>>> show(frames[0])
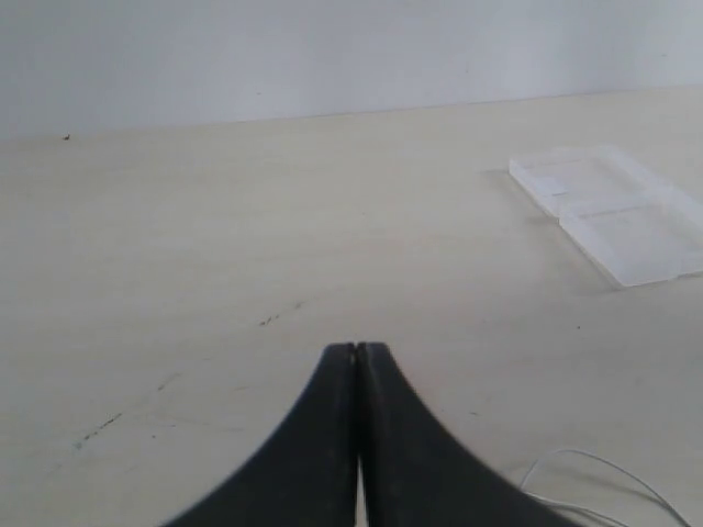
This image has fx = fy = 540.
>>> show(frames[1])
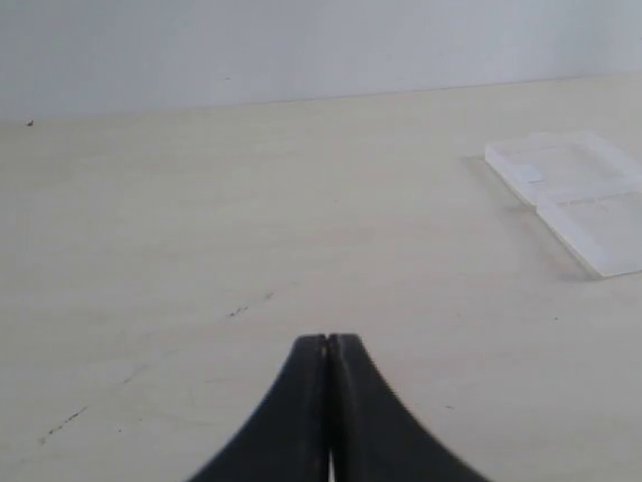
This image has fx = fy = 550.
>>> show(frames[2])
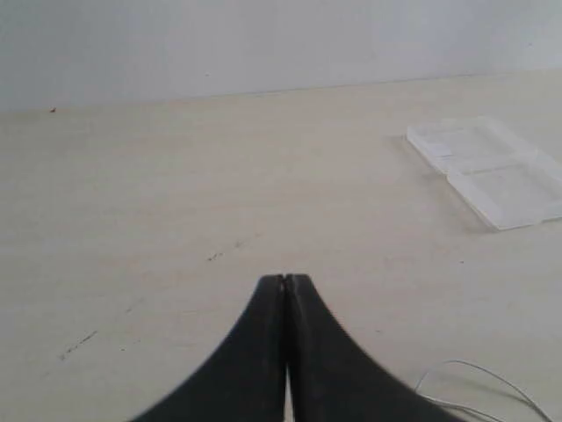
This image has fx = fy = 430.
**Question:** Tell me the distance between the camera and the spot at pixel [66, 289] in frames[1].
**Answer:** 40.6 cm from the camera.

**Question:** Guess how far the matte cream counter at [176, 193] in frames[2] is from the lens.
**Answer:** It's roughly 45.9 cm from the lens.

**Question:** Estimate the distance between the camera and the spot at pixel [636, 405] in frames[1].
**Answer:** The spot at pixel [636, 405] in frames[1] sits about 31.0 cm away.

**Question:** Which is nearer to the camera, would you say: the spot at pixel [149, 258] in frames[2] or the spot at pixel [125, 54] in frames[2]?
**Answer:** The spot at pixel [149, 258] in frames[2] is in front.

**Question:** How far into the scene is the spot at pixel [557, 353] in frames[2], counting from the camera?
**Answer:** About 29.1 cm.

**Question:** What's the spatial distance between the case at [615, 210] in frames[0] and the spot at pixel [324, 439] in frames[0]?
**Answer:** roughly 46.2 cm

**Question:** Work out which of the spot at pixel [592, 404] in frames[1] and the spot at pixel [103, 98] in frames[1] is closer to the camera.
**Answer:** The closer one is the spot at pixel [592, 404] in frames[1].

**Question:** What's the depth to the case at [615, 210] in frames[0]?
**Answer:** Approximately 47.2 cm.

